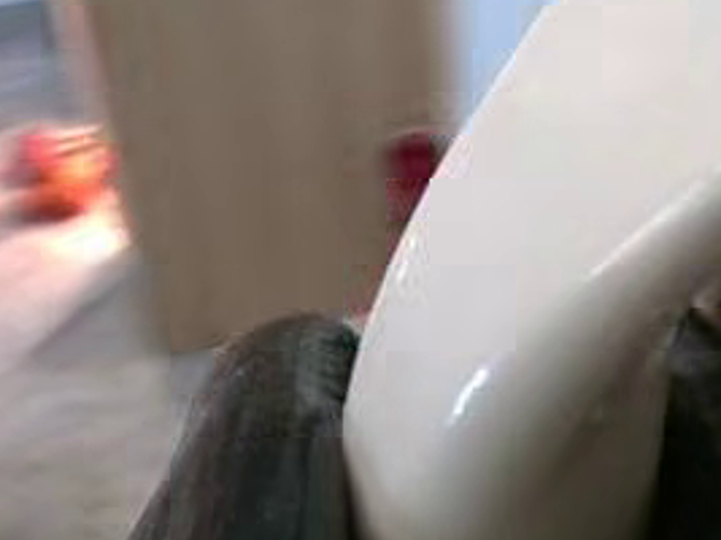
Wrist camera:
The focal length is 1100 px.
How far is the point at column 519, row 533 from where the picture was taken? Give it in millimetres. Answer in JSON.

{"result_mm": 61}

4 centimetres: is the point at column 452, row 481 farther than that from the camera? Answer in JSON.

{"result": true}

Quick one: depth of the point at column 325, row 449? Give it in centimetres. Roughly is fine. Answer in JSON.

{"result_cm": 7}

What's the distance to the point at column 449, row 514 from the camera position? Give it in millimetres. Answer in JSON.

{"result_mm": 62}

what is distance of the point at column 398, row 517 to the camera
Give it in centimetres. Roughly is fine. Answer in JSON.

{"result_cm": 6}

